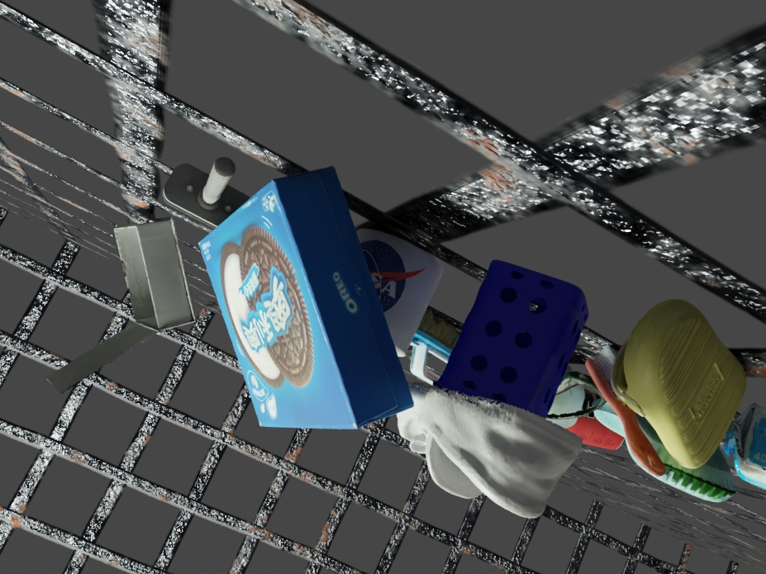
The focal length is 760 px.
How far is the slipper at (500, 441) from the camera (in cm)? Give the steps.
Edge pixels: (396, 414), (567, 469)
True size parallel to the image plane ≈ 13.6 cm
Apparent size = √((567 - 396)² + (469 - 414)²) = 180 px
Distance = focal length · true size / apparent size = 760 · 13.6 / 180 = 57.4 cm
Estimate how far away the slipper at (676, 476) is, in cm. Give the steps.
Edge pixels: (595, 417), (732, 474)
True size parallel to the image plane ≈ 14.3 cm
Apparent size = √((732 - 595)² + (474 - 417)²) = 148 px
Distance = focal length · true size / apparent size = 760 · 14.3 / 148 = 73.4 cm
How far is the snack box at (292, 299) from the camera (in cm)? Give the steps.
Edge pixels: (267, 183), (350, 429)
True size parallel to the image plane ≈ 22.7 cm
Apparent size = √((350 - 267)² + (429 - 183)²) = 260 px
Distance = focal length · true size / apparent size = 760 · 22.7 / 260 = 66.4 cm
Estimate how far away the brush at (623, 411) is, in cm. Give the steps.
Edge pixels: (591, 359), (656, 476)
True size parallel to the image plane ≈ 11.3 cm
Apparent size = √((656 - 591)² + (476 - 359)²) = 134 px
Distance = focal length · true size / apparent size = 760 · 11.3 / 134 = 64.1 cm
